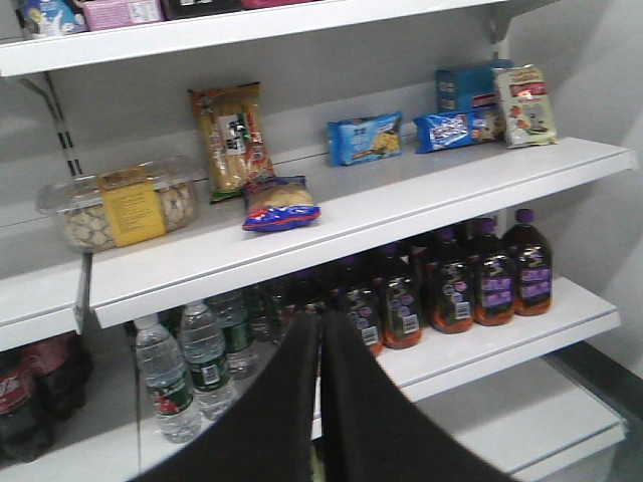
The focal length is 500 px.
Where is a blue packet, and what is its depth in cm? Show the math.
Location: (367, 140)
Opposite edges: (330, 145), (399, 134)
Apparent size = √((399 - 330)² + (145 - 134)²) = 70 px
True size ≈ 14.4 cm
Distance from the camera = focal length × true size / apparent size = 500 × 14.4 / 70 = 102.9 cm
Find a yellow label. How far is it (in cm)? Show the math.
Location: (131, 201)
Opposite edges: (122, 171), (141, 240)
Apparent size = √((141 - 122)² + (240 - 171)²) = 72 px
True size ≈ 11.6 cm
Distance from the camera = focal length × true size / apparent size = 500 × 11.6 / 72 = 80.6 cm
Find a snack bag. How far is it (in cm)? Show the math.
Location: (226, 112)
Opposite edges: (205, 146), (261, 137)
Apparent size = √((261 - 205)² + (146 - 137)²) = 57 px
True size ≈ 10.3 cm
Distance from the camera = focal length × true size / apparent size = 500 × 10.3 / 57 = 90.4 cm
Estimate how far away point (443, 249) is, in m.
0.930
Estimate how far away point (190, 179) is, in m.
0.775
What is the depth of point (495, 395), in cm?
112.0
